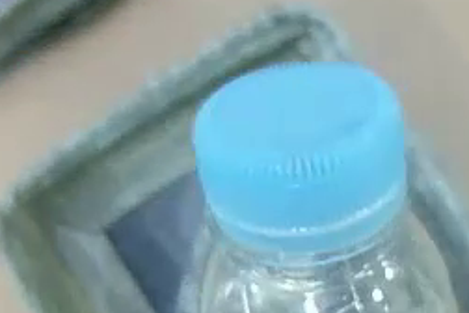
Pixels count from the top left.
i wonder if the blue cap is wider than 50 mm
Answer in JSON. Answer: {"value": false}
